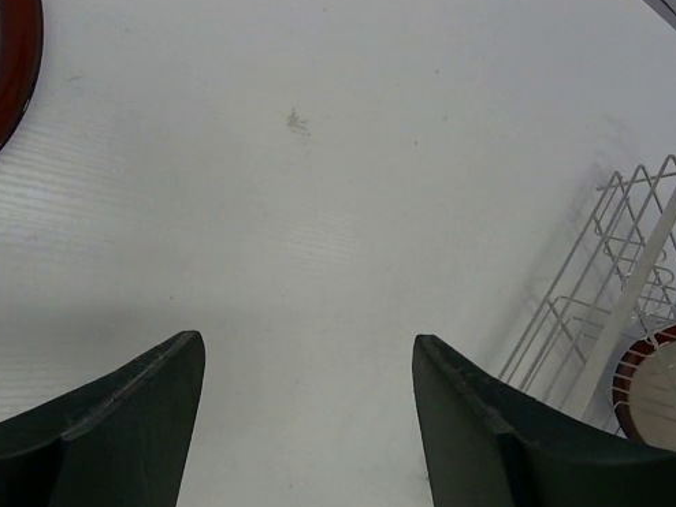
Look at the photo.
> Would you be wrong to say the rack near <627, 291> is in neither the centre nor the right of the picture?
yes
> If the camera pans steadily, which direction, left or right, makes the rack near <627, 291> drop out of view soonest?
left
